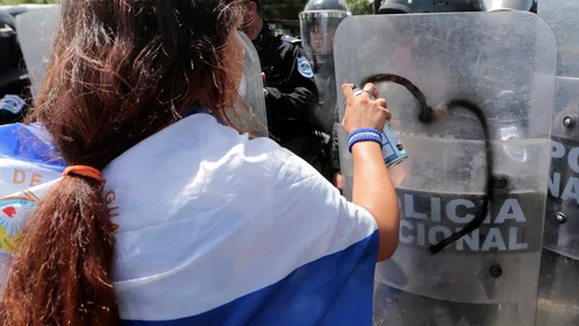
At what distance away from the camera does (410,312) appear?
1.49 metres

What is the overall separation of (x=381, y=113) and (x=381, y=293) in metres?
0.59

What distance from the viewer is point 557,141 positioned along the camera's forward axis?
1257 mm

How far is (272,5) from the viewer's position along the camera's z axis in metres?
21.1

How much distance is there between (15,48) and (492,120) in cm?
278

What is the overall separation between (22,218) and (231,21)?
1.43 ft

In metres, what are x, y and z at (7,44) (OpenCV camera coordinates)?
(-1.49, -0.62, 3.15)

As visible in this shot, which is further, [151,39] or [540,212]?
[540,212]

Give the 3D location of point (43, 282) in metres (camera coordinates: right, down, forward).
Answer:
(-0.33, 0.16, 0.79)

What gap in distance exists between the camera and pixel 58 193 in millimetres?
805

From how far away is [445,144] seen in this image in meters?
1.33

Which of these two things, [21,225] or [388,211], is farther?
[388,211]

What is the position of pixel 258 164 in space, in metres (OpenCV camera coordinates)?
(-0.05, 0.00, 0.85)

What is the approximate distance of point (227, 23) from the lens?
0.93 metres

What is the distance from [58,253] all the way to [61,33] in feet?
1.28

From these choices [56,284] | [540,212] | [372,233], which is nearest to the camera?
[56,284]

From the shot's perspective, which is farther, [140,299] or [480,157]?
[480,157]

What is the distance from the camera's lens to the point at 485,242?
1.33 meters

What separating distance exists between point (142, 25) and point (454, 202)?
84 cm

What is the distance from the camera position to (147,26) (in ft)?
2.89

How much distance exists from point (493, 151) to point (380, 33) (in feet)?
1.33

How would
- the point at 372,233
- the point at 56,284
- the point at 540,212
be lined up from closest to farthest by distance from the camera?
the point at 56,284 → the point at 372,233 → the point at 540,212

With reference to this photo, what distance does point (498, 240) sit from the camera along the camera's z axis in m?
1.32
